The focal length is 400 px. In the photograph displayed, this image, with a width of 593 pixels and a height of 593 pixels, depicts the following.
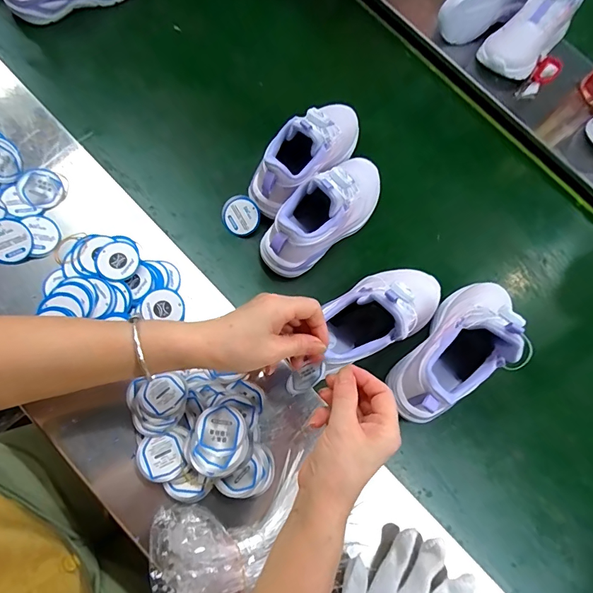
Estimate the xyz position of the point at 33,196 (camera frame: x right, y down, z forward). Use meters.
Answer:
(-0.301, -0.114, 0.443)

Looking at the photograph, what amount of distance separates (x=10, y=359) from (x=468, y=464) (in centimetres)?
50.4

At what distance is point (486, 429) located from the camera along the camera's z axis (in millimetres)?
516

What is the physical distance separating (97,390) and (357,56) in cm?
64.9

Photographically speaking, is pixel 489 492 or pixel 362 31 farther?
pixel 362 31

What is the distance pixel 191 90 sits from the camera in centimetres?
58.4

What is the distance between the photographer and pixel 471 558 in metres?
0.449

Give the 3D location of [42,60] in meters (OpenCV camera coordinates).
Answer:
(-0.345, -0.318, 0.536)

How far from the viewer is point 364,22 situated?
0.712 metres

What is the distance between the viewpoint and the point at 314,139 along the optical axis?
49.1 centimetres

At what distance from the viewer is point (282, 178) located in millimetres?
484

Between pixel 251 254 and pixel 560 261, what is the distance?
48.1cm

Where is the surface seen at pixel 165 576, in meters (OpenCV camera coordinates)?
(-0.123, 0.262, 0.350)

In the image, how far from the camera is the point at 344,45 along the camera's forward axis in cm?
69.4

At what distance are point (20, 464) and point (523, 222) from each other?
78.4 cm

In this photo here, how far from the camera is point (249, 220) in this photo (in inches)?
20.66

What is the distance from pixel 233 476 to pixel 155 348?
0.158 meters

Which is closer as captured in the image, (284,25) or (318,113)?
(318,113)

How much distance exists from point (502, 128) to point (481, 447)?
51.6cm

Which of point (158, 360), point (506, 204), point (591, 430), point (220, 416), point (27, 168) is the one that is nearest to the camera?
point (158, 360)

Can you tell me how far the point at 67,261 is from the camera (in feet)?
1.410

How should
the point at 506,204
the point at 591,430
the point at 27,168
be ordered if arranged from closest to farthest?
the point at 27,168 < the point at 591,430 < the point at 506,204

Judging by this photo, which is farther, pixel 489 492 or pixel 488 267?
pixel 488 267
